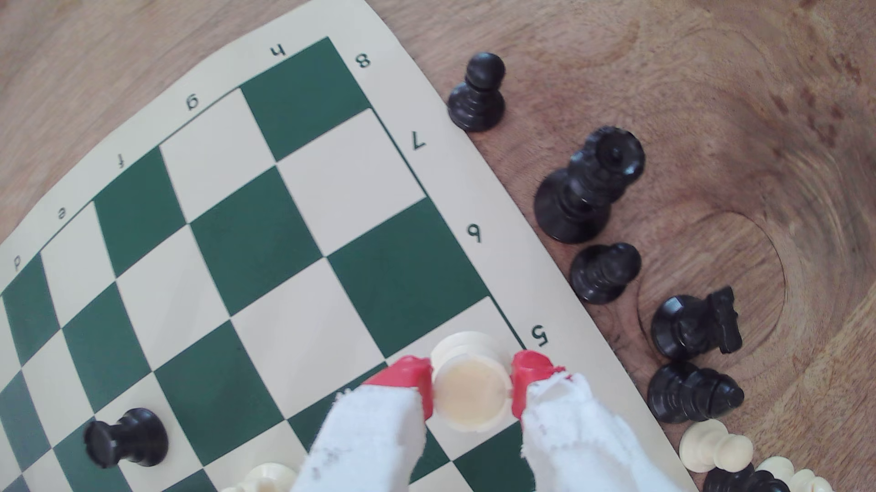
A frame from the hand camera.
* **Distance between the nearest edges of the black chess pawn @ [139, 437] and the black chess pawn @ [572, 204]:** 141 millimeters
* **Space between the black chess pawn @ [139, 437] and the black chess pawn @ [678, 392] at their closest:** 158 millimeters
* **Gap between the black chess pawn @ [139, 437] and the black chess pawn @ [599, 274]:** 142 millimeters
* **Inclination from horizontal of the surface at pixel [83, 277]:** 0 deg
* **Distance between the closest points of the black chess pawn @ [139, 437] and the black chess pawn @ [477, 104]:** 140 millimeters
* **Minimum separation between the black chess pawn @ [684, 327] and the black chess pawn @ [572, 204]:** 31 millimeters
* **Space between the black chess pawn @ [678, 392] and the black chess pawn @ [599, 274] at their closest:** 27 millimeters
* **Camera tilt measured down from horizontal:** 78 deg
